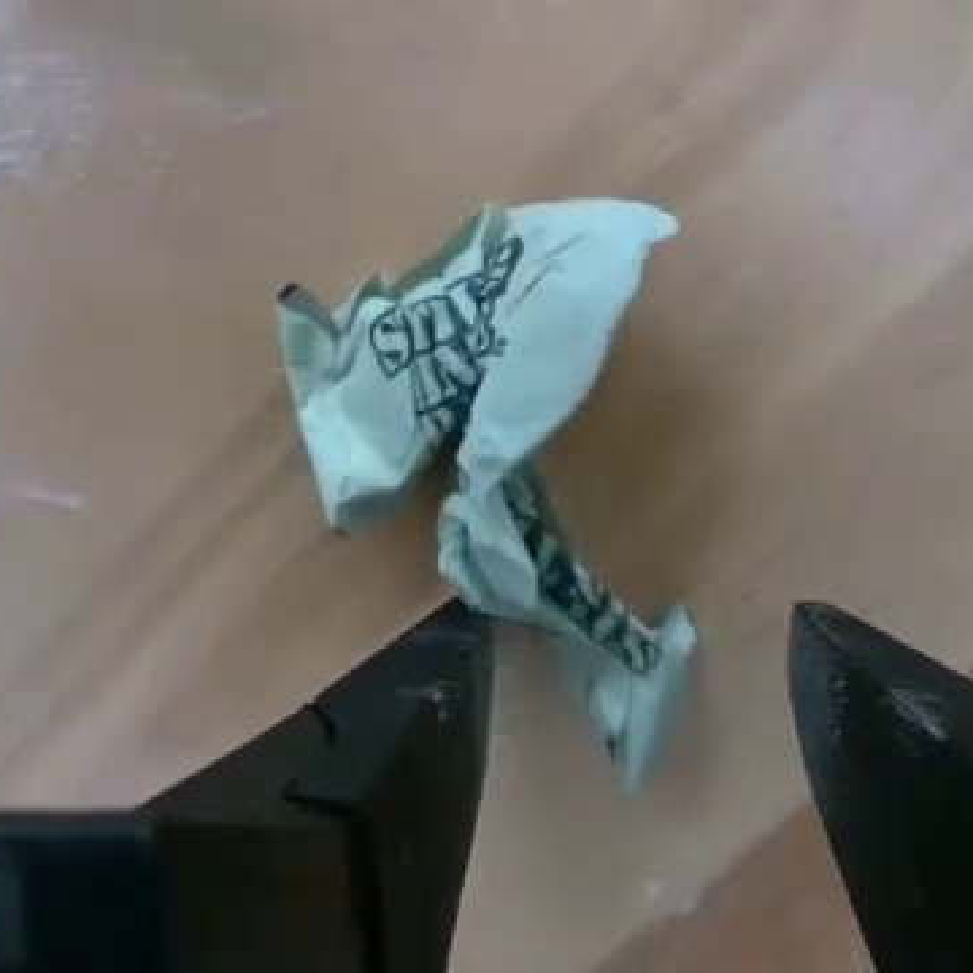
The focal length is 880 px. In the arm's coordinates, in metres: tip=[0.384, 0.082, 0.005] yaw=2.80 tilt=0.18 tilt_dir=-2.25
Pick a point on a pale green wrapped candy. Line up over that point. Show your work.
Pale green wrapped candy: pixel (487, 366)
Where the gripper would land: (655, 647)
Offset right in the image ≈ -0.020 m
Offset up in the image ≈ 0.034 m
Image right, in the arm's axes = (cos(yaw), sin(yaw)) = (cos(2.80), sin(2.80)) = (-0.942, 0.335)
Image up, in the arm's axes = (-sin(yaw), cos(yaw)) = (-0.335, -0.942)
Move = offset right * image right + offset up * image up = -0.020 * (-0.942, 0.335) + 0.034 * (-0.335, -0.942) = (0.007, -0.039) m
Goal = tip + move = (0.384, 0.082) + (0.007, -0.039) = (0.391, 0.043) m
Length of the move = sqrt(0.007^2 + (-0.039)^2) = 0.040 m
Lined up already (within 0.02 m)? 0.040 >= 0.02, so no
